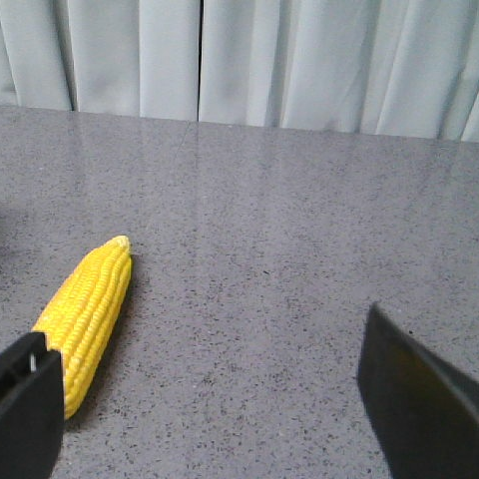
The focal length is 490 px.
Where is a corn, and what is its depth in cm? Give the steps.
Position in the image: (80, 314)
Endpoints: (46, 307), (110, 333)
Span in the image = sqrt((110 - 46)**2 + (333 - 307)**2) = 69 px
Physical span ~ 4.7 cm
Depth = focal length * physical span / span in the image = 490 * 4.7 / 69 = 33.4 cm
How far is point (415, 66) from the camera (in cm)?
67.7
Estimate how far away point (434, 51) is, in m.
0.664
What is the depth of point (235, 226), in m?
0.513
